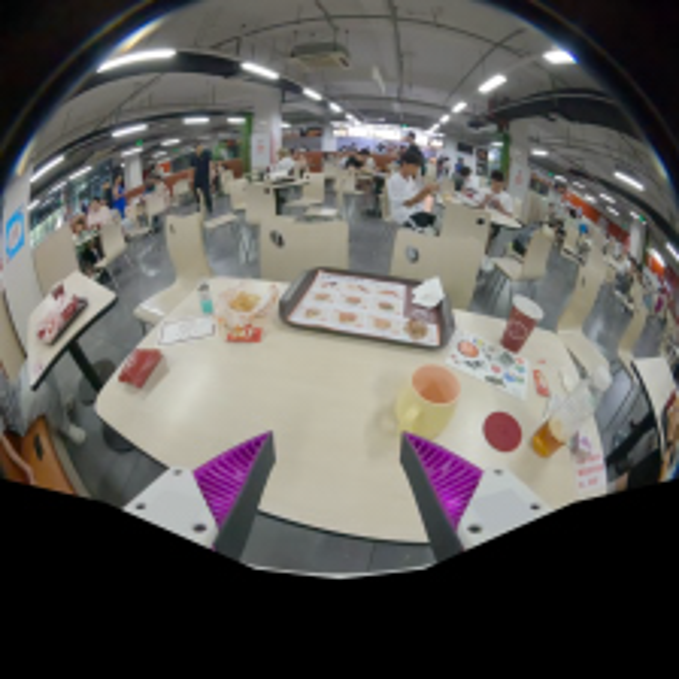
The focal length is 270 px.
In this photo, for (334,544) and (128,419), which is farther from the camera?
(334,544)

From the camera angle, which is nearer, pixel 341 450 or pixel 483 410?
pixel 341 450

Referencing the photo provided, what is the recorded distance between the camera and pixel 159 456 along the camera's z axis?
338 mm

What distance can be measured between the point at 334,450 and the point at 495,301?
8.148 ft

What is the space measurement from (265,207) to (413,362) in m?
2.102

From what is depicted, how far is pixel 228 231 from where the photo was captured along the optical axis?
362.2 cm

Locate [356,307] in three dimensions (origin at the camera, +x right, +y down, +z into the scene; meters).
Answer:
(0.041, -0.079, 0.671)

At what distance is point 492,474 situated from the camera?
0.088 m

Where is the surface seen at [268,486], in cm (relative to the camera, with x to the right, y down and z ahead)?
(-10.4, 21.4, 33.1)

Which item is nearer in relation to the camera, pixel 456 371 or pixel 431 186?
pixel 456 371

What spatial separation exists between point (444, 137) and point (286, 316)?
7.879 metres

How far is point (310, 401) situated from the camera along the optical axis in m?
0.455

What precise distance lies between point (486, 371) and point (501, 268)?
171.2 centimetres

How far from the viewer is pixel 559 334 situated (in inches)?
46.03

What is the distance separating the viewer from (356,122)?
5.393m

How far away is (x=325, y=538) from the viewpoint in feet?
2.695

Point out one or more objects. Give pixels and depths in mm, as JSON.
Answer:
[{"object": "paper carton", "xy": [237, 307], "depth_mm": 602}, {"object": "dark red cup", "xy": [516, 325], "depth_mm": 531}, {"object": "round beige table", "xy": [289, 410], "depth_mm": 438}, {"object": "red packet", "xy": [140, 368], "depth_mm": 442}]

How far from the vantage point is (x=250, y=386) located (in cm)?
47.5
